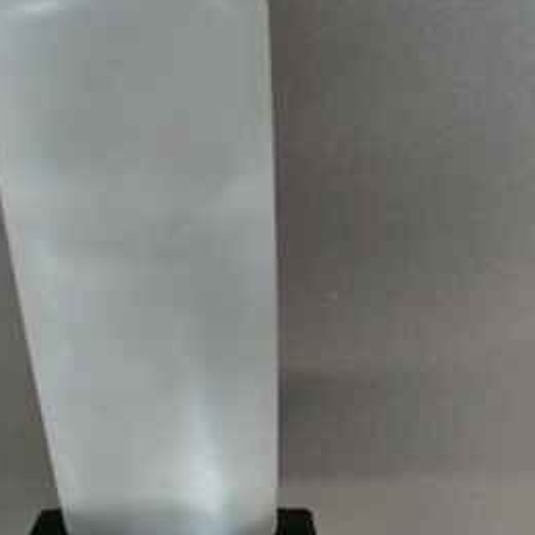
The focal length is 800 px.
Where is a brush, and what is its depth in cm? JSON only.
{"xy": [120, 31], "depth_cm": 11.4}
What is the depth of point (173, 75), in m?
0.117
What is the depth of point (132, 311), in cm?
12.9
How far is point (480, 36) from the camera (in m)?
0.160
